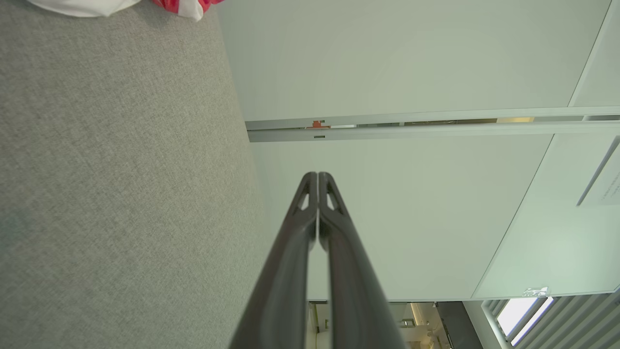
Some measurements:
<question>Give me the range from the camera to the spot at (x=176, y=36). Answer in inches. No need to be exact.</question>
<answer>about 9 inches</answer>
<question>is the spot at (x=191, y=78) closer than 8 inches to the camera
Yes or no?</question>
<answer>no</answer>
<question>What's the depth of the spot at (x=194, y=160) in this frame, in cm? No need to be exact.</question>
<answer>about 25 centimeters</answer>
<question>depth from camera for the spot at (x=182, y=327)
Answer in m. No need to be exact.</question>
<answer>about 0.22 meters</answer>
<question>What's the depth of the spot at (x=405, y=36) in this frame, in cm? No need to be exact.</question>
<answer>about 61 centimeters</answer>
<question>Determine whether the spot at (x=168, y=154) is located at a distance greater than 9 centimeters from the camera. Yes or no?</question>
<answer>yes</answer>
